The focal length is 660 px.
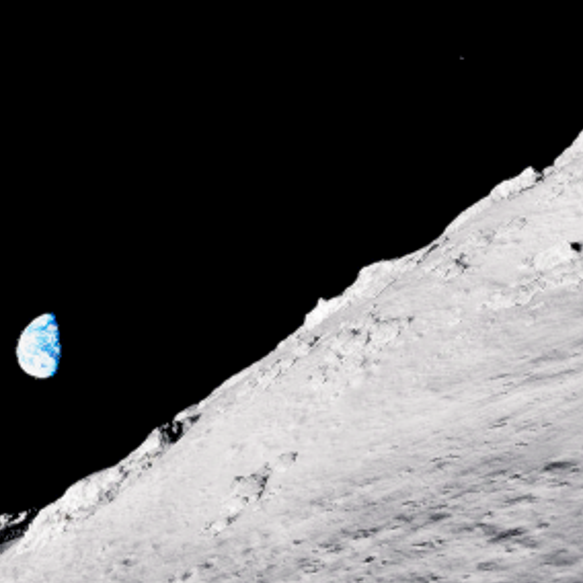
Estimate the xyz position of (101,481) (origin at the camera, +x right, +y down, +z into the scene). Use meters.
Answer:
(-13.31, 13.03, 53.01)

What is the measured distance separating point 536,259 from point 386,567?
25.6 metres

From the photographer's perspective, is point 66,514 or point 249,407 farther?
point 66,514

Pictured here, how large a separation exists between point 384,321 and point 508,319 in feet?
33.9

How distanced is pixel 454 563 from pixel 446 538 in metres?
1.45

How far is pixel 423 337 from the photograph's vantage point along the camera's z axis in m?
39.3

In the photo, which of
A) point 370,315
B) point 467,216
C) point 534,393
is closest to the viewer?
point 534,393

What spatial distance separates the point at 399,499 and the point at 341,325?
28416 millimetres

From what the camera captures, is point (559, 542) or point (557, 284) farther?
point (557, 284)

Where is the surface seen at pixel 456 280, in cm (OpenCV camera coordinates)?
(1146, -95, 4469)

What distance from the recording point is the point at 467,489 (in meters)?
20.4

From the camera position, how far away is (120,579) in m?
35.7

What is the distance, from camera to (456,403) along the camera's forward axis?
30047 millimetres

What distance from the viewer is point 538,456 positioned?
62.9ft

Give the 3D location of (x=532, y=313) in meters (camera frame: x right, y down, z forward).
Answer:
(12.82, 1.01, 34.32)

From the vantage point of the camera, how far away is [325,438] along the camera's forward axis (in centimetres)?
3605

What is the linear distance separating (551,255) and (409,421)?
571 inches

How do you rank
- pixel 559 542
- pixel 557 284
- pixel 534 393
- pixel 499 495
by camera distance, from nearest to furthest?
pixel 559 542, pixel 499 495, pixel 534 393, pixel 557 284

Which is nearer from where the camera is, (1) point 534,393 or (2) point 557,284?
(1) point 534,393

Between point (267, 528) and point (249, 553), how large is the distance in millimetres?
1596

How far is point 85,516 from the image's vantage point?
52.9m

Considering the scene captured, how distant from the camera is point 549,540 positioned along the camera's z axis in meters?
14.9

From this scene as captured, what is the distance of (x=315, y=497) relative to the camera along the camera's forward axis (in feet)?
99.7
